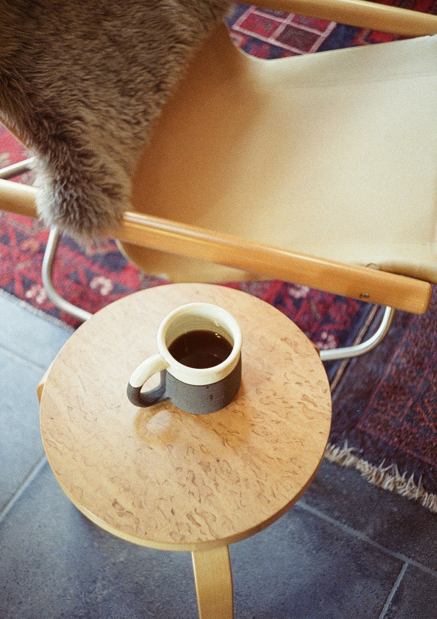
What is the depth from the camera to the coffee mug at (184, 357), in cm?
68.8
